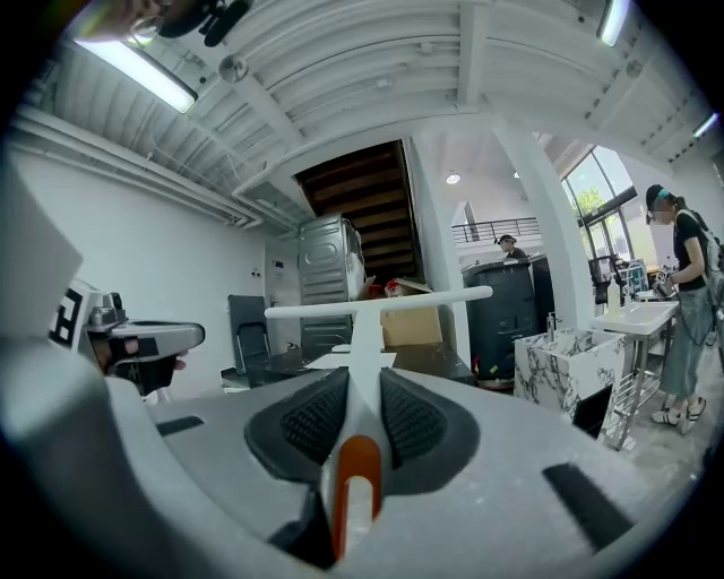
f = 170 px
How far off is point <319, 187> from whoever took this picture? 2.03m
Let me know the depth of point <264, 225>. 2.91m
Could you check which is nearer to the camera, point <241, 345> or point <416, 144>? point <416, 144>
ok so point <510, 365> and point <242, 316>, which one is further away from the camera in this shot point <242, 316>
